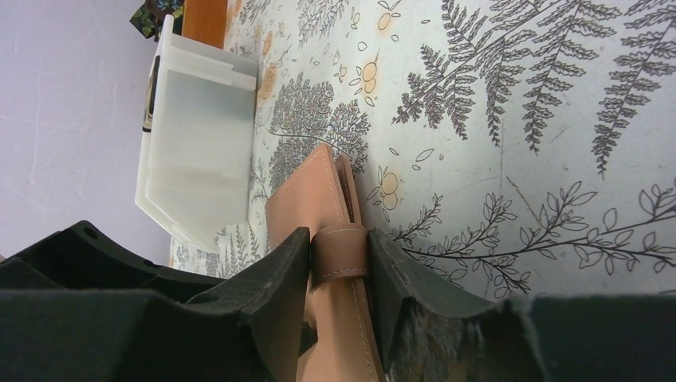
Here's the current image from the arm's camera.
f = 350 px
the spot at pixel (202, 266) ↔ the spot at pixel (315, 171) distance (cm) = 31.4
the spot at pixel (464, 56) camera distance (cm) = 12.4
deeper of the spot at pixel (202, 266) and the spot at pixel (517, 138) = spot at pixel (202, 266)
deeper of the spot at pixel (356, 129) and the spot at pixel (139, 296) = spot at pixel (356, 129)
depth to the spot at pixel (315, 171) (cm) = 15.9
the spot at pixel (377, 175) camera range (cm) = 15.7
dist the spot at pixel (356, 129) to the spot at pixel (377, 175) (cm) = 3.1
